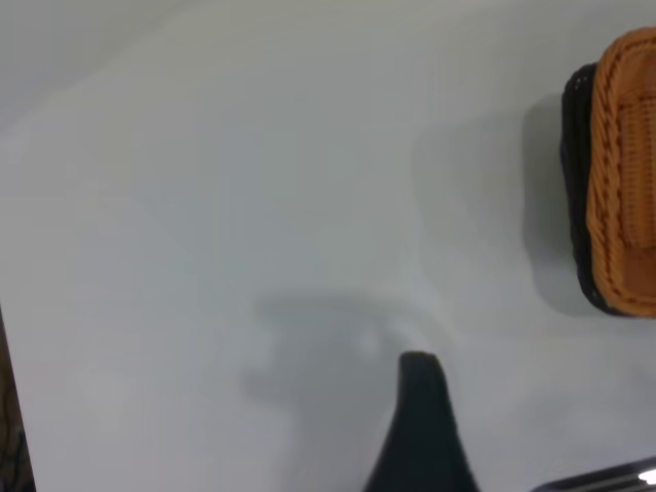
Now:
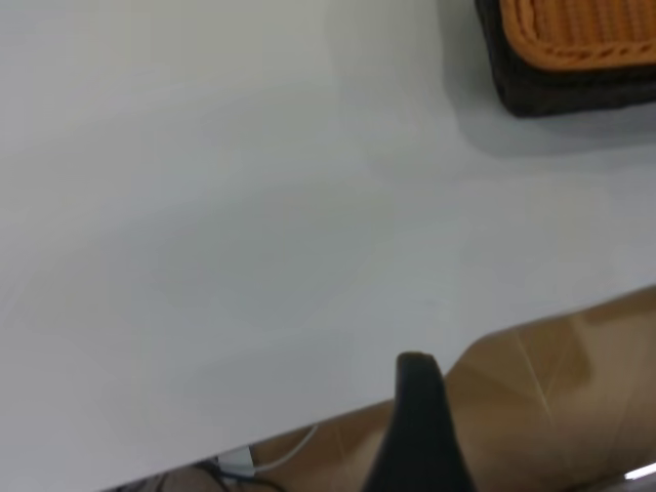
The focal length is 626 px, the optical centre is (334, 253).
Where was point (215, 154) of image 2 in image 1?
[305, 298]
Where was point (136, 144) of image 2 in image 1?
[234, 285]
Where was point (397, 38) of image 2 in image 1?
[479, 183]
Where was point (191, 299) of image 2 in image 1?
[284, 438]
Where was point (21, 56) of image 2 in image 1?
[123, 189]
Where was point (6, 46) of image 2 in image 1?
[109, 177]
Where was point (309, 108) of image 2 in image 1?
[392, 254]
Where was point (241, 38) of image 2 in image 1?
[329, 177]
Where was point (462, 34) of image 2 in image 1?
[544, 182]
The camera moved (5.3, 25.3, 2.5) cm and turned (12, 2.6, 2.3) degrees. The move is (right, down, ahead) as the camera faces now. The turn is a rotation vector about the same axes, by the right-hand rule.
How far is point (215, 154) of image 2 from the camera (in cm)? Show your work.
Match in image 1: (305, 298)
Lens distortion: small
With the camera's turn undone = (305, 298) rotated by (-12, -2.6, -2.3) degrees = (279, 436)
Parallax in y = 436 - 154 = 282 px
Pixels from centre = 436 - 253 = 183 px
Depth = (focal length × move down - pixels from centre × move ahead) / parallax = (626 × 25.3 - 183 × 2.5) / 282 = (15837.8 - 457.5) / 282 = 15380.3 / 282 = 54.5 cm
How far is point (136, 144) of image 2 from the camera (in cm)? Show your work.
Match in image 1: (234, 285)
Lens distortion: small
With the camera's turn undone = (234, 285) rotated by (-12, -2.6, -2.3) degrees = (205, 426)
Parallax in y = 426 - 144 = 282 px
Pixels from centre = 426 - 253 = 173 px
Depth = (focal length × move down - pixels from centre × move ahead) / parallax = (626 × 25.3 - 173 × 2.5) / 282 = (15837.8 - 432.5) / 282 = 15405.3 / 282 = 54.6 cm
